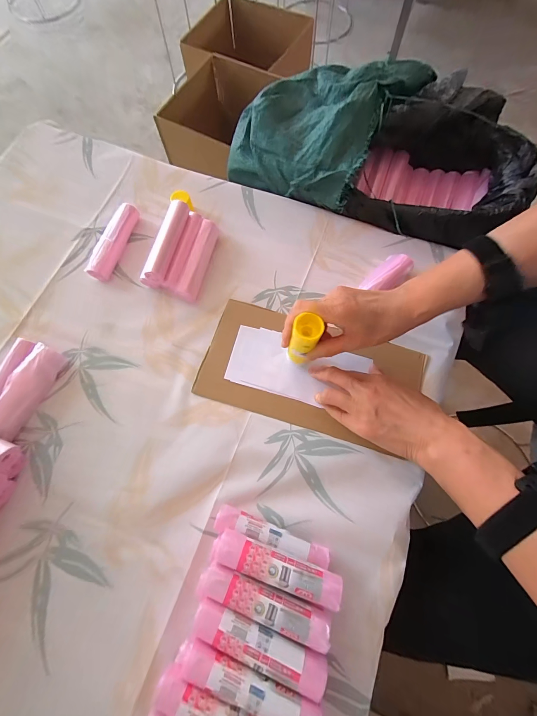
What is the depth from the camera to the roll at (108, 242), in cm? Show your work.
Edge pixels: (132, 205), (94, 277)
Actual span parallel to the image plane ~ 12.0 cm
Span in the image = sqrt((132 - 94)**2 + (277 - 205)**2) = 81 px
Focal length ~ 310 px
Depth = focal length * actual span / span in the image = 310 * 12.0 / 81 = 45.9 cm
